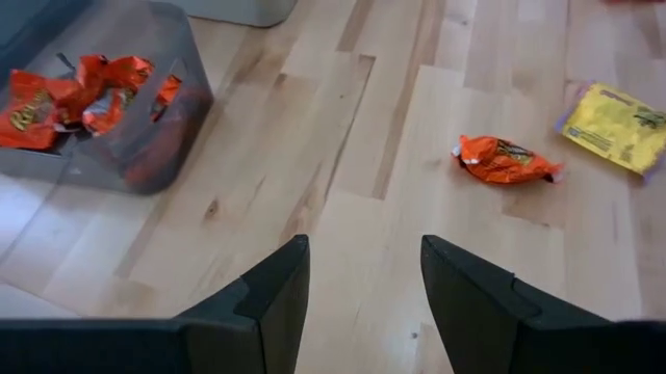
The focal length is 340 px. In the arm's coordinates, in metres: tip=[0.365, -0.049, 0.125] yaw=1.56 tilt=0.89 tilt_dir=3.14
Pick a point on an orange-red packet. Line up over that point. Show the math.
Orange-red packet: at (28, 115)
Spot straight below the gripper: (355, 321)
Gap right in the image: about -0.280 m
Gap up in the image: about 0.167 m
Image right, in the arm's axes = (cos(yaw), sin(yaw)) = (cos(1.56), sin(1.56)) = (0.011, 1.000)
Image up, in the arm's axes = (-sin(yaw), cos(yaw)) = (-1.000, 0.011)
Move = gap right * image right + gap up * image up = -0.280 * (0.011, 1.000) + 0.167 * (-1.000, 0.011) = (-0.170, -0.278) m
New position = tip + move = (0.365, -0.049) + (-0.170, -0.278) = (0.195, -0.327) m
Distance to move = sqrt((-0.170)^2 + (-0.278)^2) = 0.326 m
Lined up to begin with (within 0.02 m)? 0.326 >= 0.02, so no
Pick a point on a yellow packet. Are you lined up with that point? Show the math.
Yellow packet: at (611, 124)
Spot straight below the gripper: (355, 321)
Gap right in the image: about 0.216 m
Gap up in the image: about 0.148 m
Image right, in the arm's axes = (cos(yaw), sin(yaw)) = (cos(1.56), sin(1.56)) = (0.011, 1.000)
Image up, in the arm's axes = (-sin(yaw), cos(yaw)) = (-1.000, 0.011)
Move = gap right * image right + gap up * image up = 0.216 * (0.011, 1.000) + 0.148 * (-1.000, 0.011) = (-0.146, 0.218) m
New position = tip + move = (0.365, -0.049) + (-0.146, 0.218) = (0.219, 0.169) m
Distance to move = sqrt((-0.146)^2 + 0.218^2) = 0.262 m
Lined up (within 0.02 m)? 0.262 >= 0.02, so no
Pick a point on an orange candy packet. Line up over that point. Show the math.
Orange candy packet: at (497, 161)
Spot straight below the gripper: (355, 321)
Gap right in the image: about 0.112 m
Gap up in the image: about 0.110 m
Image right, in the arm's axes = (cos(yaw), sin(yaw)) = (cos(1.56), sin(1.56)) = (0.011, 1.000)
Image up, in the arm's axes = (-sin(yaw), cos(yaw)) = (-1.000, 0.011)
Move = gap right * image right + gap up * image up = 0.112 * (0.011, 1.000) + 0.110 * (-1.000, 0.011) = (-0.109, 0.113) m
New position = tip + move = (0.365, -0.049) + (-0.109, 0.113) = (0.256, 0.064) m
Distance to move = sqrt((-0.109)^2 + 0.113^2) = 0.157 m
Lined up to begin with (within 0.02 m)? 0.157 >= 0.02, so no
